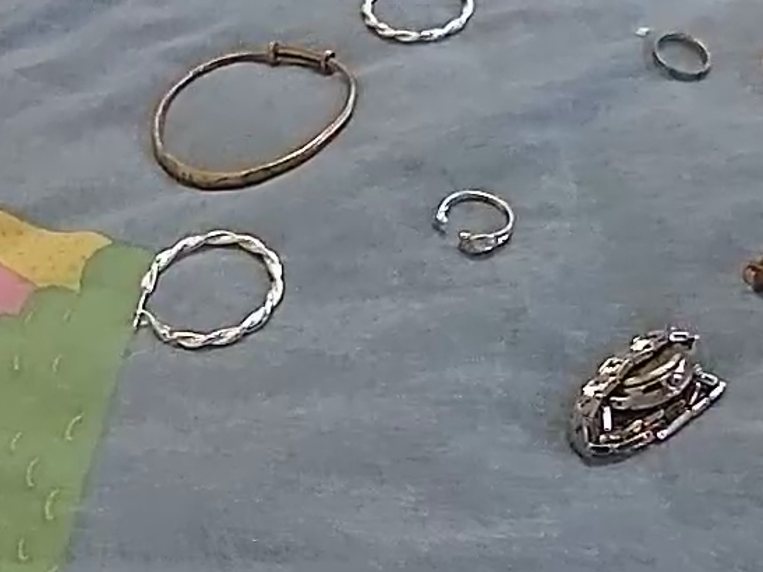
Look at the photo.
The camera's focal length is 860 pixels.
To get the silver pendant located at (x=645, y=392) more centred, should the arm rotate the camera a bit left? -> No.
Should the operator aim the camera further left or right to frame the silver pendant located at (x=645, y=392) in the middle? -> Right.
